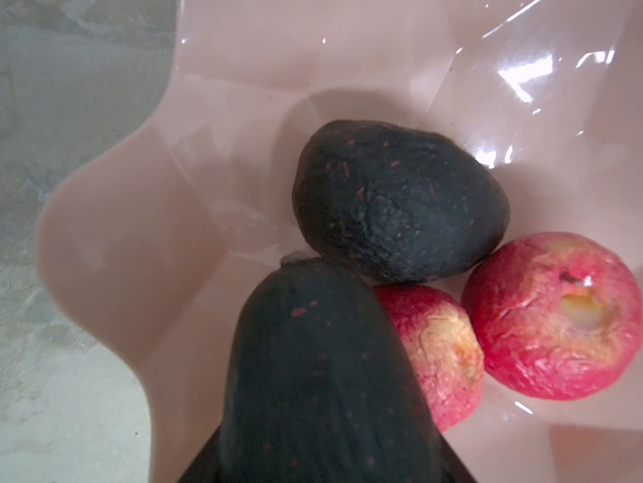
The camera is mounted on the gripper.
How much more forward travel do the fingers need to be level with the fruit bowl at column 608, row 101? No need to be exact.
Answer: 3 in
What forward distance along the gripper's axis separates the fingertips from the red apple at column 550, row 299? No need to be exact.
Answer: 1 in
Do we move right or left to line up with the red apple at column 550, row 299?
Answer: right
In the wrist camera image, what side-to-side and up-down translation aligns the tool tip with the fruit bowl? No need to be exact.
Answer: 5 in to the right / 3 in up
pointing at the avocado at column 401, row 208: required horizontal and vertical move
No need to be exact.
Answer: 1 in to the right / 2 in up
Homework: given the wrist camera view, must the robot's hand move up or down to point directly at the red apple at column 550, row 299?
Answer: up
